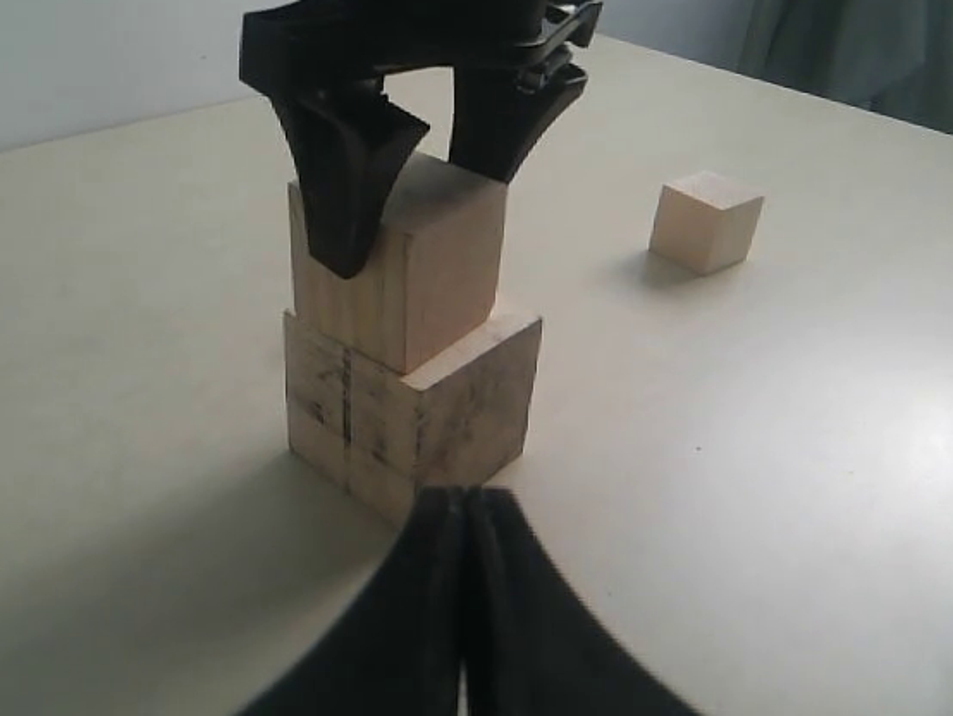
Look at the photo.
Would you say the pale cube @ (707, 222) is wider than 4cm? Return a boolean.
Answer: true
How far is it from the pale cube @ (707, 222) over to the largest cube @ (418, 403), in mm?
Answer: around 303mm
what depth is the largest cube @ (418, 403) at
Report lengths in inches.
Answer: around 12.6in
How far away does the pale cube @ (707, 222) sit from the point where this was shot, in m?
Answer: around 0.550m
